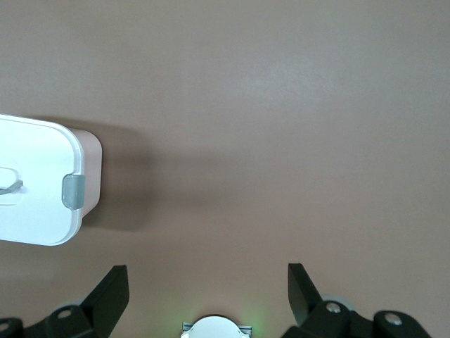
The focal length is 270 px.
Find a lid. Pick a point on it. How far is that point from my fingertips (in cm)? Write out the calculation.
Where the fingertips would meet: pixel (208, 269), depth: about 16.4 cm
Lid: pixel (41, 153), depth: about 48.5 cm
Ahead = object depth - fingertip depth = 48.5 - 16.4 = 32.1 cm
Right of the fingertips: about -32.3 cm
Down from the fingertips: about -9.0 cm
Total distance = sqrt(ahead^2 + right^2 + down^2) = sqrt(32.1^2 + (-32.3)^2 + (-9.0)^2) = 46.4 cm
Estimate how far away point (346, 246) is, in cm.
66.9
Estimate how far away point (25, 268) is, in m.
0.715
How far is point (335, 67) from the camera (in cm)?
58.8
